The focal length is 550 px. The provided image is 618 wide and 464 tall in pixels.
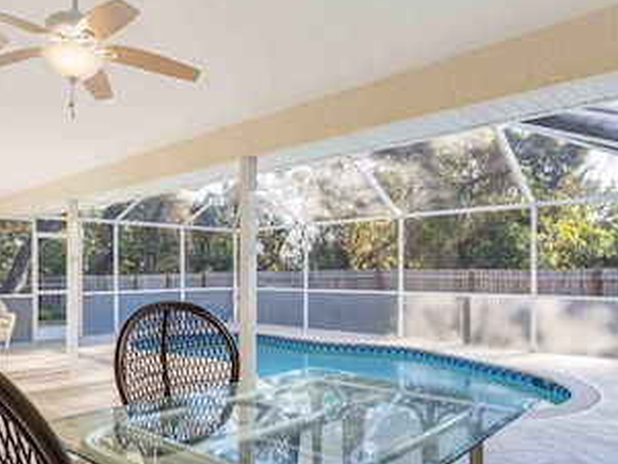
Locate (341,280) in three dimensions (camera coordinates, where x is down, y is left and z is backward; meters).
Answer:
(0.85, -0.48, -9.57)

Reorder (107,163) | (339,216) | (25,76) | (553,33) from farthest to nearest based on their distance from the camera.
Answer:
(339,216), (107,163), (25,76), (553,33)

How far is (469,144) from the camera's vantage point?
7.70 meters

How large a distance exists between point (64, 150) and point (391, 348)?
17.0ft

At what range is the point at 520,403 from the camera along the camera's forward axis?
2.35 metres

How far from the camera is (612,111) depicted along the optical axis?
628 cm

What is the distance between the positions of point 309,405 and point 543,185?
645 cm

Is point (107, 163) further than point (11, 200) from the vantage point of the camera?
No

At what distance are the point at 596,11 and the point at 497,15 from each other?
1.48 ft

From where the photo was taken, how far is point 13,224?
8.73 metres

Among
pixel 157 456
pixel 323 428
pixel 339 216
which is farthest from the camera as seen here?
pixel 339 216

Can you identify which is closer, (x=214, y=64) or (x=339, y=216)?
(x=214, y=64)

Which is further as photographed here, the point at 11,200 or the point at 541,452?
the point at 11,200

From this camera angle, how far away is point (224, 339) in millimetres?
2452

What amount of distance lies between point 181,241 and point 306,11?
7.37 meters

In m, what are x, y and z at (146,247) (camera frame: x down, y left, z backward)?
(0.29, 3.00, -9.68)

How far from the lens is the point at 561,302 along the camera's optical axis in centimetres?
781

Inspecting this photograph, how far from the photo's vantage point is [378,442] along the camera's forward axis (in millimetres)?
1860

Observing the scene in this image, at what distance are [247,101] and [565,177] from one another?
16.7 ft

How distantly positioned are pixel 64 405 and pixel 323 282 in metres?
5.83

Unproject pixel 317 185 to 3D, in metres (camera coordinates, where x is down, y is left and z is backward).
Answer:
(-0.71, -0.06, -9.02)

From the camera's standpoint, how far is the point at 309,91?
13.6ft

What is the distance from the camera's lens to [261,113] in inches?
180
